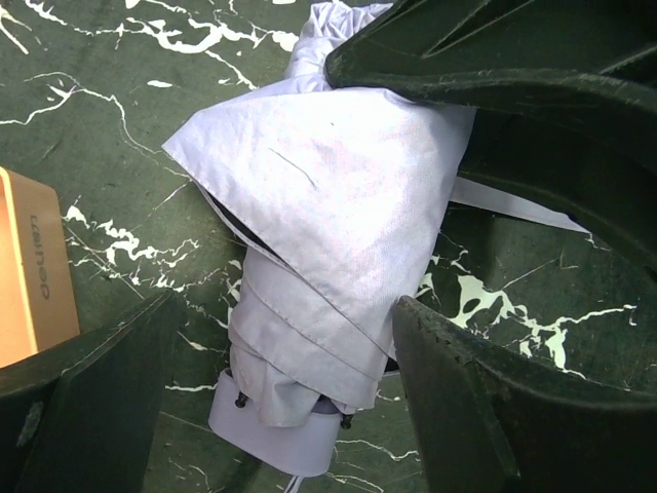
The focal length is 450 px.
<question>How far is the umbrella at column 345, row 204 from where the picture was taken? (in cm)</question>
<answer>Approximately 14.0 cm.</answer>
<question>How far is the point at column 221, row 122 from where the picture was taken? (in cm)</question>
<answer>Approximately 14.3 cm.</answer>
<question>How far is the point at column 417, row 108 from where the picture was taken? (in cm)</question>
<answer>Approximately 14.0 cm.</answer>
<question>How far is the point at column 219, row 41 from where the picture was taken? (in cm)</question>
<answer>Approximately 19.5 cm.</answer>
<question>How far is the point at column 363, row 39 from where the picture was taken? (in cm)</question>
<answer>Approximately 14.4 cm.</answer>
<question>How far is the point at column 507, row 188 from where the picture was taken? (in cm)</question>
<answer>Approximately 17.0 cm.</answer>
